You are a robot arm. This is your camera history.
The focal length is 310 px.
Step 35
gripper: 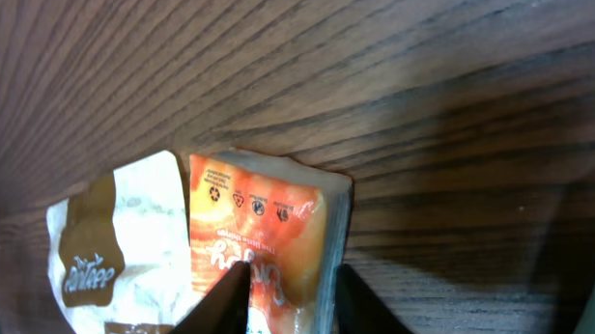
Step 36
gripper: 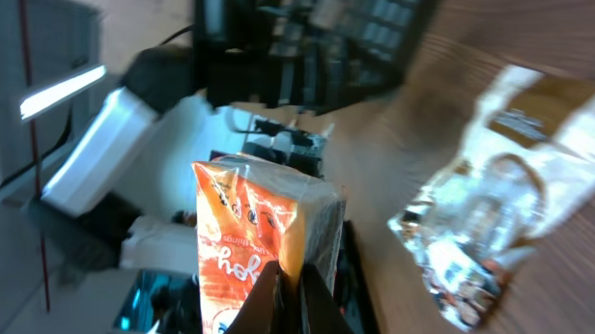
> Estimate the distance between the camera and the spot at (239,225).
Estimated at 11.0 centimetres.
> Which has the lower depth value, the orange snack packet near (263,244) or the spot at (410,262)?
That would be the orange snack packet near (263,244).
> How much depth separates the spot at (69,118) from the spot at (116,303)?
Around 110.6 centimetres, I think.
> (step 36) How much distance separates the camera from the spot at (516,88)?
Its depth is about 29.8 centimetres.
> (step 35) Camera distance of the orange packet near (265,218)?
The camera is 9.3 centimetres from the orange packet near (265,218).
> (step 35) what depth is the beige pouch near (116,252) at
15.2 centimetres or so.
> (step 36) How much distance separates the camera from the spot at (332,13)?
The depth is 33.7 centimetres.
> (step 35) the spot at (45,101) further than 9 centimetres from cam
yes
